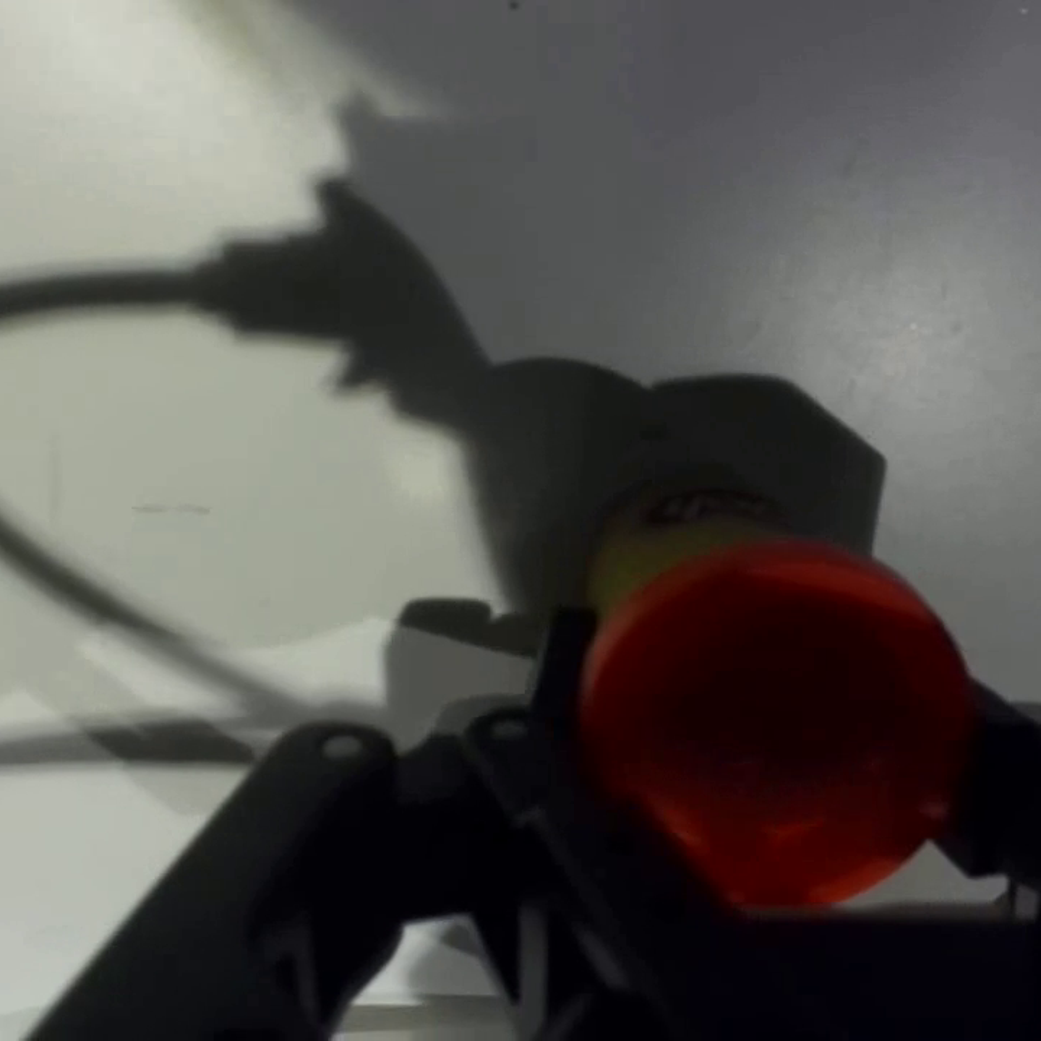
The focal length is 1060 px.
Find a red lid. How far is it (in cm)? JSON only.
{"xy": [778, 713], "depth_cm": 13.3}
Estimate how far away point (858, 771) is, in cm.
13.5
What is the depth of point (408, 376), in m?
0.169
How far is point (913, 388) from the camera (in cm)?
17.5
